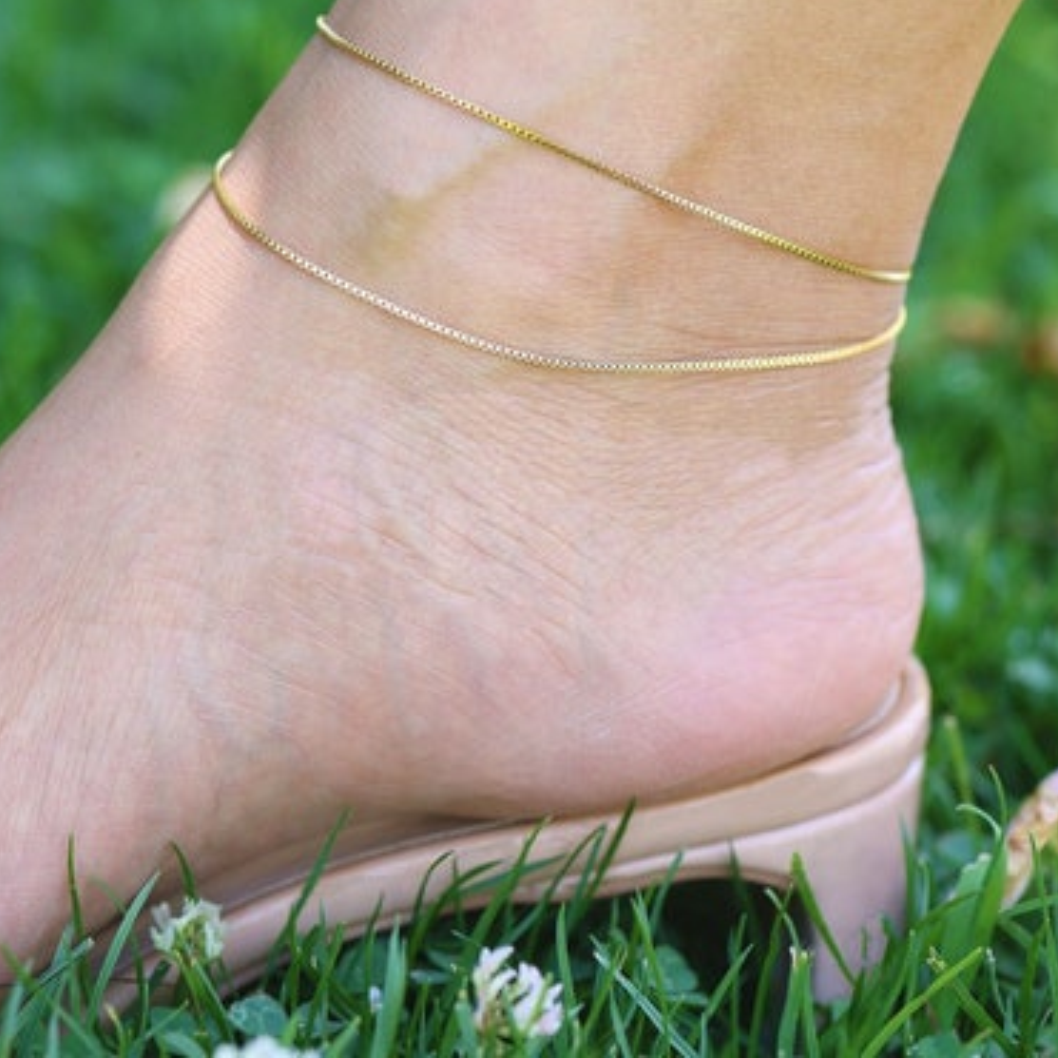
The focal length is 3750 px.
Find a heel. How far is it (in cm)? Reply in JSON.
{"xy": [851, 879], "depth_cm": 54.1}
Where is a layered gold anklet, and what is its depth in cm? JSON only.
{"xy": [605, 172], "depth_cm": 51.5}
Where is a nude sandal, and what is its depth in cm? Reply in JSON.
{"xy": [645, 848], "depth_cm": 53.6}
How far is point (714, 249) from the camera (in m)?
0.52
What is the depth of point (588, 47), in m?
0.51
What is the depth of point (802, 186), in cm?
51.9
